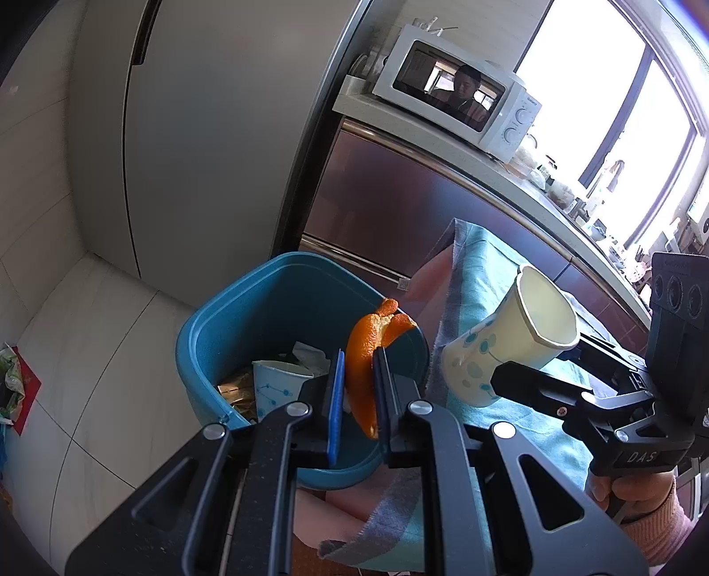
pixel (218, 340) range from camera (mm) = 238
pixel (533, 317)–pixel (400, 186) distance (mm) = 485
nearer item, pixel (400, 186) vs pixel (533, 317) = pixel (533, 317)
deeper of pixel (441, 387) and pixel (309, 471) = pixel (441, 387)
estimated depth of pixel (462, 373) (mm) = 143
pixel (338, 189) z distance from camera (mm) = 601
Distance (pixel (338, 189), pixel (218, 340)) (mm) = 465
